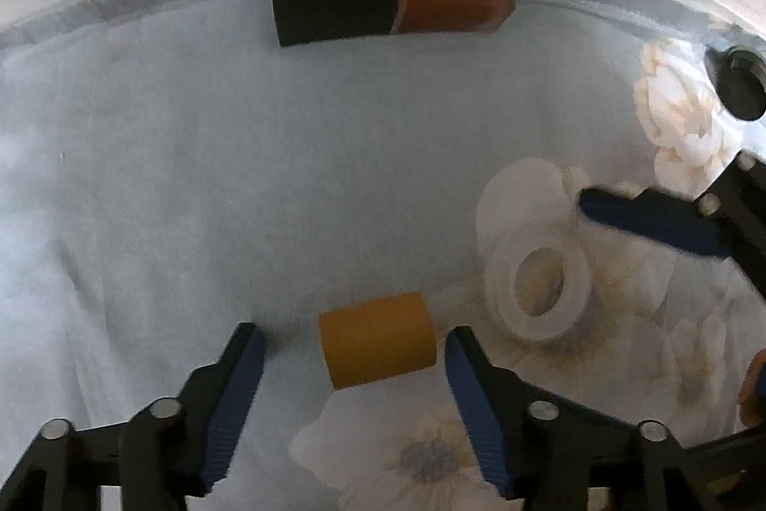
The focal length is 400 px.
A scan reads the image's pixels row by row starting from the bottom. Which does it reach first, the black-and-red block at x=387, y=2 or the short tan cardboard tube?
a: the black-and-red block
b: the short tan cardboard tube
b
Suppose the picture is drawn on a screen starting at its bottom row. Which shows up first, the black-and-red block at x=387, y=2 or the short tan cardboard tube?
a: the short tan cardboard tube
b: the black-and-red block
a
